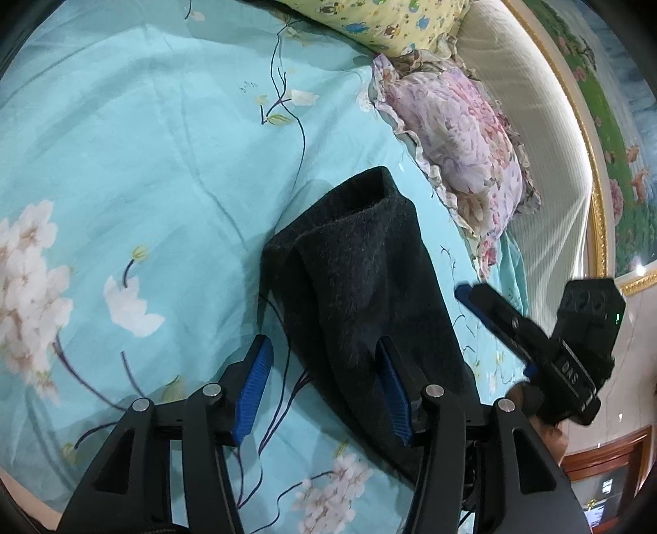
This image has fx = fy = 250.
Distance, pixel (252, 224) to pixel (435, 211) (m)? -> I'd say 0.295 meters.
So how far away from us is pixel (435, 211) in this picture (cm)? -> I'd estimate 32.7 centimeters.
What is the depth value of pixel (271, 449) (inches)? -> The camera is 4.0 inches from pixel (271, 449).
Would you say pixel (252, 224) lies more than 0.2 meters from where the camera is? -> no
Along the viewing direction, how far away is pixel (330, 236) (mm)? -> The depth is 99 millimeters.
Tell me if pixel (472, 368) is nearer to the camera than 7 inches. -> no
